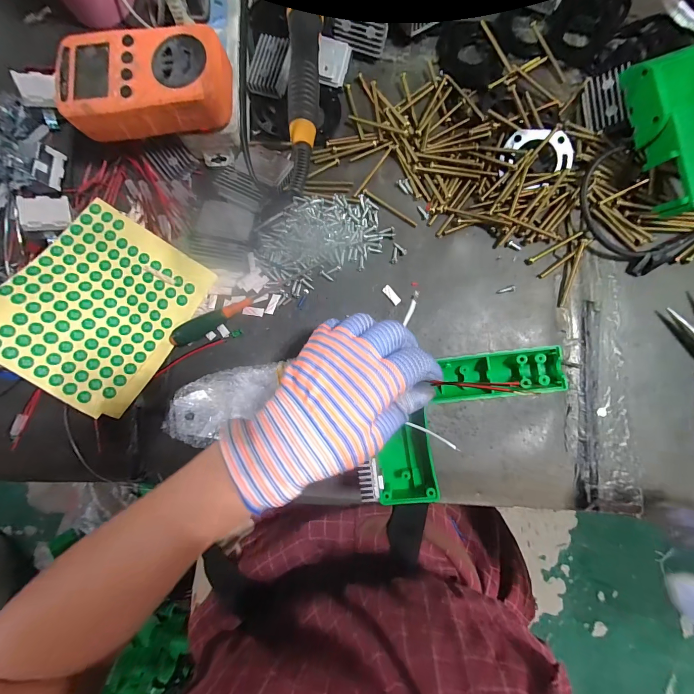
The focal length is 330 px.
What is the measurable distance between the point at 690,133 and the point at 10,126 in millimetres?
574

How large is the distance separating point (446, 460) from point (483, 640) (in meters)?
0.116

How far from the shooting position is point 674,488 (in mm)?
263

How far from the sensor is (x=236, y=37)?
286 millimetres

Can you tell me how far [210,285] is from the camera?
11.49 inches

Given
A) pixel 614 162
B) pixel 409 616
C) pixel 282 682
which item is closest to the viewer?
pixel 282 682

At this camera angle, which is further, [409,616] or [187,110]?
[187,110]

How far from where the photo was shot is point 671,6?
27.4 centimetres

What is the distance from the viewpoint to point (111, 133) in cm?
26.4

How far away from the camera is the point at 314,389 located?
7.63 inches

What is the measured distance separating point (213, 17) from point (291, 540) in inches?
18.82

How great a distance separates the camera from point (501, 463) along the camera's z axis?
274 mm

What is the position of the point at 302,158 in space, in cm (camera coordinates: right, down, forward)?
(-2.7, -11.7, 20.4)

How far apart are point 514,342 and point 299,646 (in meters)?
0.266

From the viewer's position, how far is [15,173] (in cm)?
29.8

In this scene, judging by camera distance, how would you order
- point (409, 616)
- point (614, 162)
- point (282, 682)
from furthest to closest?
1. point (614, 162)
2. point (409, 616)
3. point (282, 682)

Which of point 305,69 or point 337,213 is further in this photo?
point 337,213

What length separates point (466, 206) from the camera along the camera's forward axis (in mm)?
289

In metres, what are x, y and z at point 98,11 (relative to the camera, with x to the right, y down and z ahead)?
(-0.241, -0.326, 0.319)

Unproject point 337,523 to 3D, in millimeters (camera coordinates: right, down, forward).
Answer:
(-9, 174, 325)

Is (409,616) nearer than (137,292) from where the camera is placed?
Yes

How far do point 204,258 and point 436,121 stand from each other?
24.3 cm

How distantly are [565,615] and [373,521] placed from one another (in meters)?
1.095
